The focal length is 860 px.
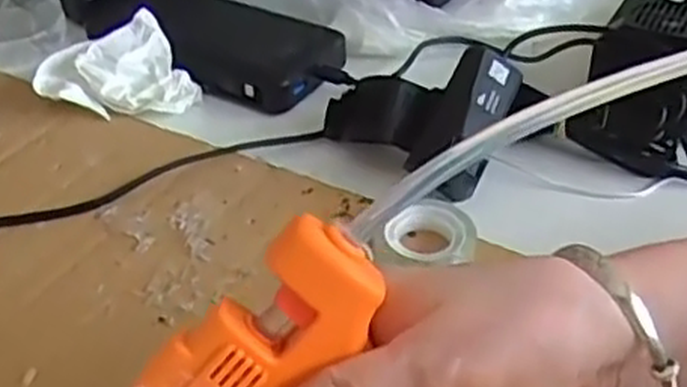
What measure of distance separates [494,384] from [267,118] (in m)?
0.282

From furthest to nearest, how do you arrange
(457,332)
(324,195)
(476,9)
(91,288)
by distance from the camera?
(476,9)
(324,195)
(91,288)
(457,332)

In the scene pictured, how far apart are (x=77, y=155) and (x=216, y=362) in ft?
0.804

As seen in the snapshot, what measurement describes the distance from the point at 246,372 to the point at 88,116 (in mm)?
275

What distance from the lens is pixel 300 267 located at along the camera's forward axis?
0.250 meters

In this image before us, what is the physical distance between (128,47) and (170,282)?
0.183 m

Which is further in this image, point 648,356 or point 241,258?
point 241,258

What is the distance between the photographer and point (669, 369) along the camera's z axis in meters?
0.256

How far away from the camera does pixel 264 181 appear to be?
43.9cm

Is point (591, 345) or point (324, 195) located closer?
point (591, 345)

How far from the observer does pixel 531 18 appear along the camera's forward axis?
54.0 centimetres

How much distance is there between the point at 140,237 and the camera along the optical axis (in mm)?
410

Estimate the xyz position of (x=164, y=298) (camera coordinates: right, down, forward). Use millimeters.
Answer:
(-76, 45, 375)

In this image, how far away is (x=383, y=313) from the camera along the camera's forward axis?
264mm

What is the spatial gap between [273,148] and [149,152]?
66mm

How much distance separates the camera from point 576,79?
1.592 ft

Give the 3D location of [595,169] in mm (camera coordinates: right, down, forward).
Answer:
(129, -12, 436)

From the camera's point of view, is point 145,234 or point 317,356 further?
point 145,234

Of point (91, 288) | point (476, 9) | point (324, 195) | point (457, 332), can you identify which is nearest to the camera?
point (457, 332)

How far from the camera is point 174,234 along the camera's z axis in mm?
409

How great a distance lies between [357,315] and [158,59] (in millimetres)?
302

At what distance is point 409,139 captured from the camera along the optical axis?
44.0cm

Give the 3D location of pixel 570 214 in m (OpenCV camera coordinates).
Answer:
(0.118, 0.011, 0.444)
